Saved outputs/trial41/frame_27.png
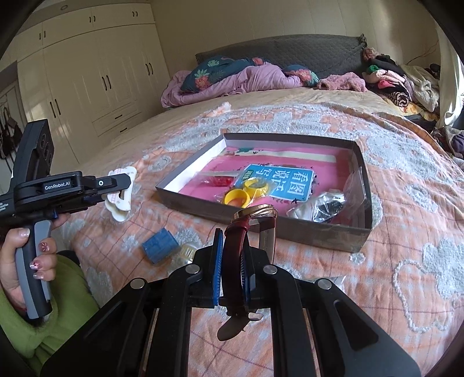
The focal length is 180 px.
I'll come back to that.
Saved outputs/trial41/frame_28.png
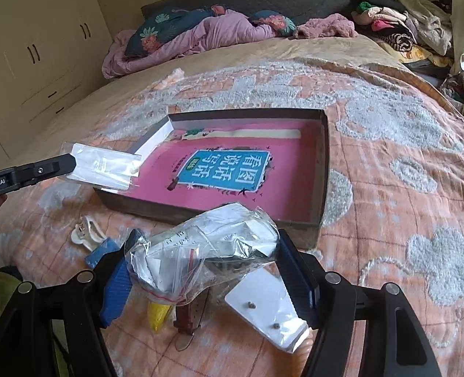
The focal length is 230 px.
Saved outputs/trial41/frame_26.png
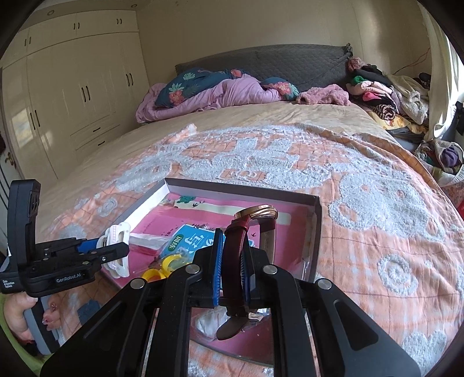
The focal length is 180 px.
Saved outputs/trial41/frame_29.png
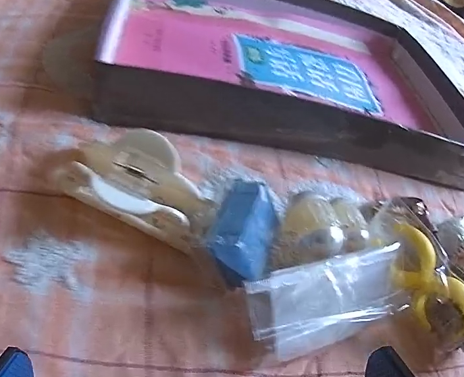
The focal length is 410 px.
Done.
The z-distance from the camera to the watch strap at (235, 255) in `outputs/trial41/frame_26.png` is 0.09 m.
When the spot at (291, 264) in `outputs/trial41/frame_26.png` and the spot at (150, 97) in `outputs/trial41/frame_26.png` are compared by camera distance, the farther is the spot at (150, 97) in `outputs/trial41/frame_26.png`.
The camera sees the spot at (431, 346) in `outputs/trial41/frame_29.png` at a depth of 0.19 m.
